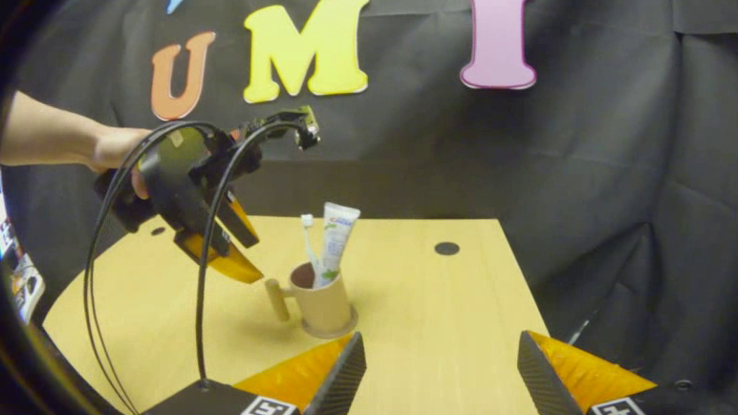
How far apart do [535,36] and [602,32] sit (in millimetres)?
168

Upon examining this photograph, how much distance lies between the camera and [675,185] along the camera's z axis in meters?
0.426

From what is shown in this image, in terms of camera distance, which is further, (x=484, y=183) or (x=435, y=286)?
(x=484, y=183)

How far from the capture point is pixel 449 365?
13.45 inches

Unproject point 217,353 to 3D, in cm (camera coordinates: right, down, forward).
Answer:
(-24.9, 24.2, 37.7)

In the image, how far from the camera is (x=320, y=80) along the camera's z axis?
2.156 feet

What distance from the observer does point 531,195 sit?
2.067 feet

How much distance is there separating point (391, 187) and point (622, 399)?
2.234 feet

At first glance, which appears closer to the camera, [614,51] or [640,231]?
[614,51]

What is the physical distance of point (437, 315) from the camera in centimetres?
43.8

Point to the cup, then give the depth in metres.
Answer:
(323, 303), 0.396 metres

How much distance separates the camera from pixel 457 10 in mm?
500

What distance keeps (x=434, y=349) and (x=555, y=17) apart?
0.740 m

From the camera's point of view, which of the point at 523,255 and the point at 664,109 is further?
the point at 523,255

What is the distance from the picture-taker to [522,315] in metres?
0.404

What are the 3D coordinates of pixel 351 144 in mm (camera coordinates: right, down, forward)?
(-45, -162, 698)

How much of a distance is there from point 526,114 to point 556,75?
123 millimetres

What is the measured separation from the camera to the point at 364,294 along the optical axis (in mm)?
502
